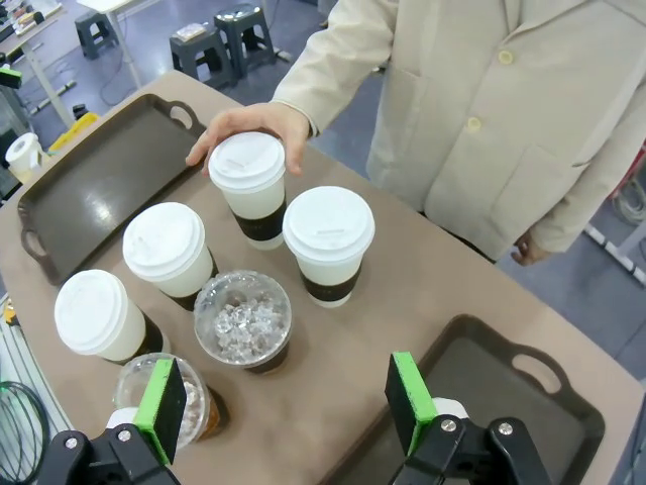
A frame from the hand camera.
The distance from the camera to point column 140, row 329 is 14.2in.
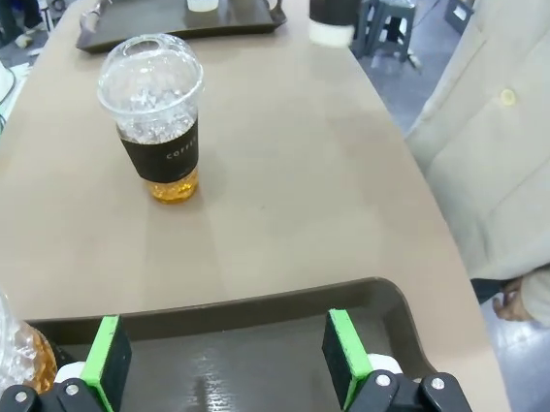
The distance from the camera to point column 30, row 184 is 14.7in.
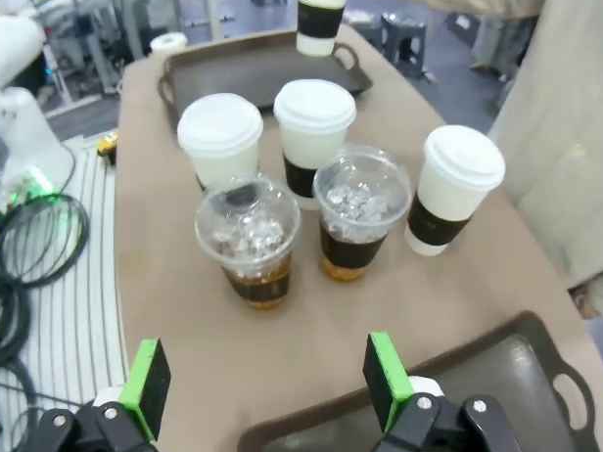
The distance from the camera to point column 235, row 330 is 15.3in.
